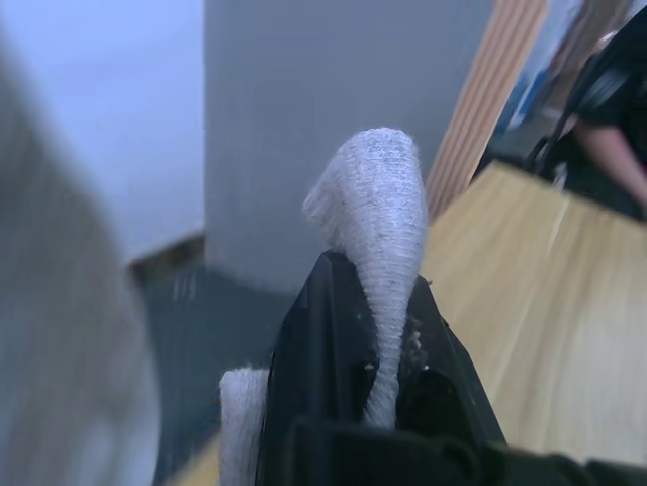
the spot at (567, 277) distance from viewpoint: 34.0 cm
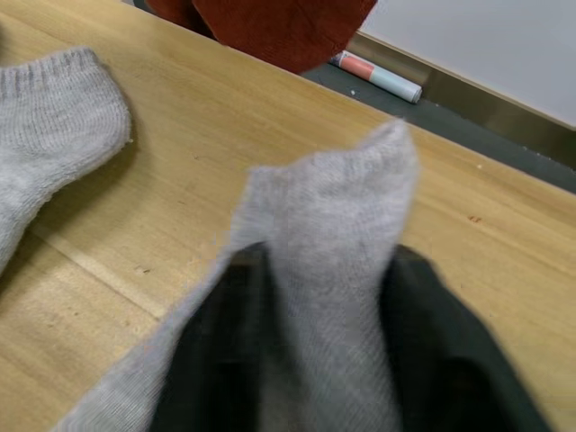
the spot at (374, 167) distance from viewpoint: 10.8 cm
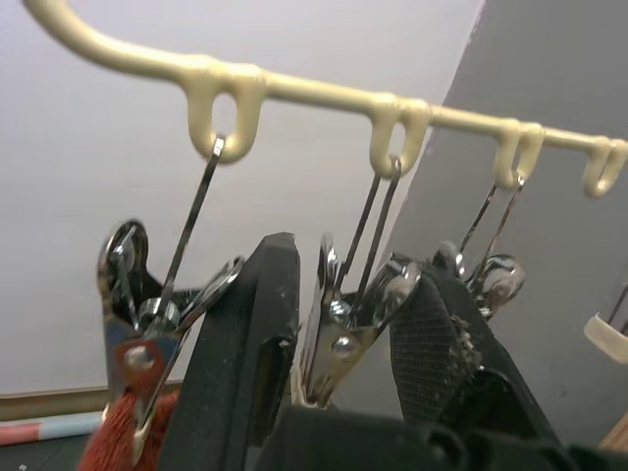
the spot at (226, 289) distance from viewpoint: 7.6 cm
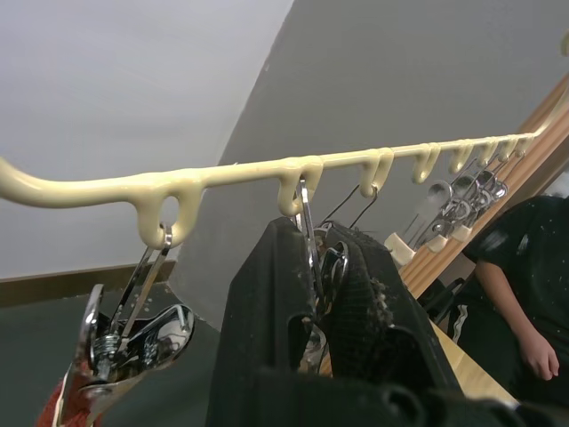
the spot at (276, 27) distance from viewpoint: 89.7 cm
